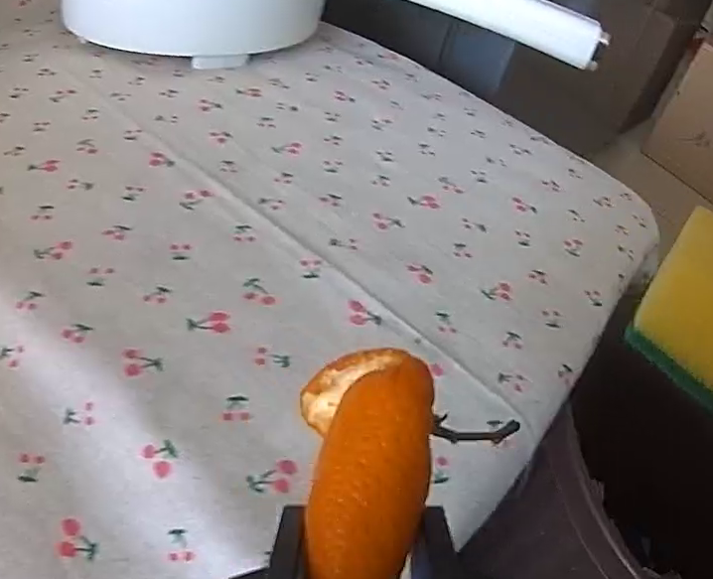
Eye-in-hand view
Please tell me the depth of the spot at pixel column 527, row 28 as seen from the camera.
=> 39.5 centimeters
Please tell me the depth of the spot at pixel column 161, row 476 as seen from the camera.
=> 19.7 centimeters
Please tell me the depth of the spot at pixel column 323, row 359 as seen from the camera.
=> 24.7 centimeters
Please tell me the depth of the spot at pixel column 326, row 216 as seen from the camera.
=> 31.8 centimeters
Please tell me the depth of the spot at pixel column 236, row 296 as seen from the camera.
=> 26.3 centimeters
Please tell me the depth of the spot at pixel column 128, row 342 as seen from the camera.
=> 23.2 centimeters
